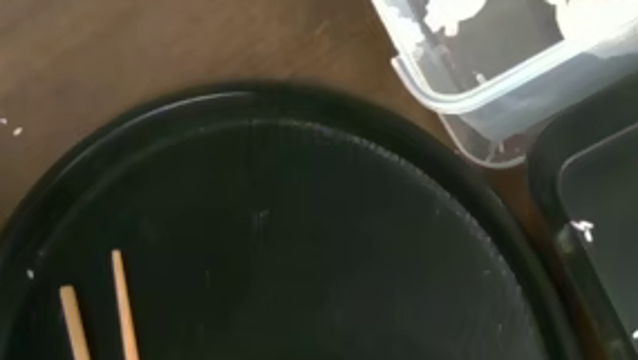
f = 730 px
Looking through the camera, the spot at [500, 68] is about 0.344 metres away.
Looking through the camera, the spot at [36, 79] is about 0.470 metres away.
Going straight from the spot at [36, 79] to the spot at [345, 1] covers 0.205 metres.
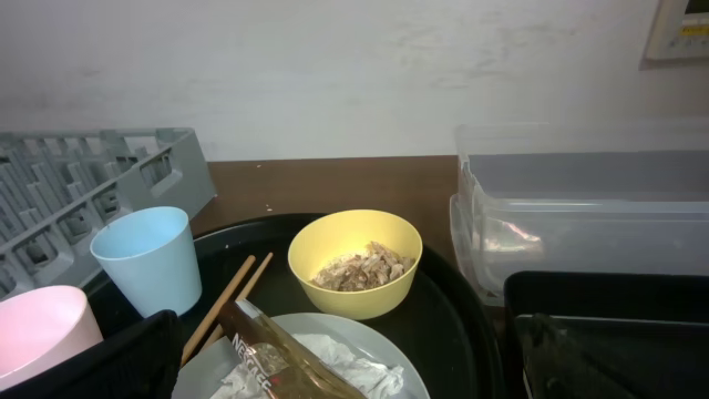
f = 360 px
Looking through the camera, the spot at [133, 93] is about 0.626 metres away.
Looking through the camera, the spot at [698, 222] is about 0.254 metres away.
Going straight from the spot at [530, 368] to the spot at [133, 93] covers 0.722 metres.
